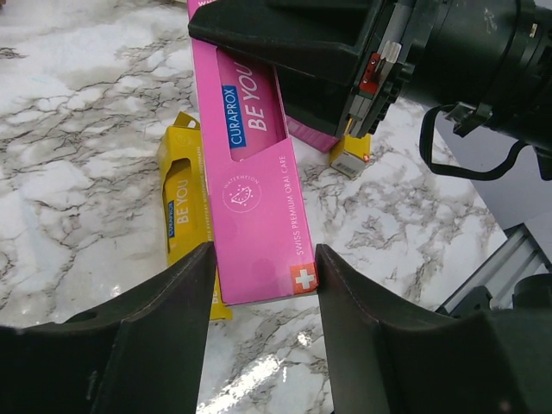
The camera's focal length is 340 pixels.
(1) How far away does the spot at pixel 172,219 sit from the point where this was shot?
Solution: 0.260 metres
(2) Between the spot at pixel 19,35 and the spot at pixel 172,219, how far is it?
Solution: 0.207 metres
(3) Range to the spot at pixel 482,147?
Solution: 0.577 metres
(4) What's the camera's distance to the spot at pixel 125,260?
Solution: 0.250 metres
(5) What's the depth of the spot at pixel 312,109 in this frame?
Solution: 0.186 metres
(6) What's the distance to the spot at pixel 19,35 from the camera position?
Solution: 0.281 metres
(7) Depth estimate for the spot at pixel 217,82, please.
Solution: 0.148 metres
